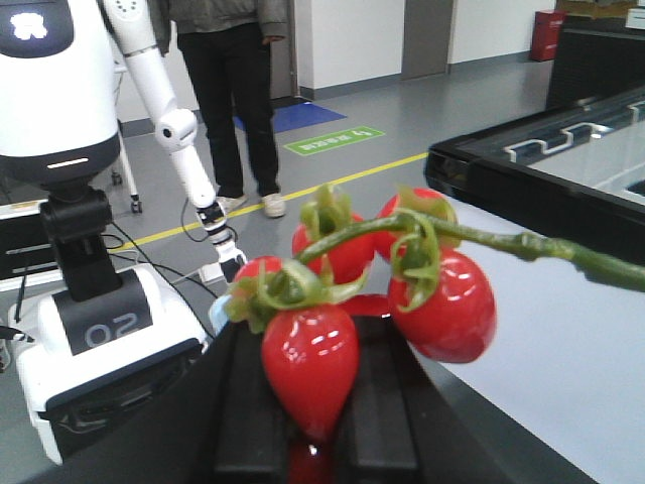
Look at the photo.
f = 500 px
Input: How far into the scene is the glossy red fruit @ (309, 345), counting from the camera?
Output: about 8.7 centimeters
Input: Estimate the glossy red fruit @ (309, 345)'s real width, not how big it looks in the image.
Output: about 1.6 centimeters
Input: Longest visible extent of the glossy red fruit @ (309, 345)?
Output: about 2.3 centimeters
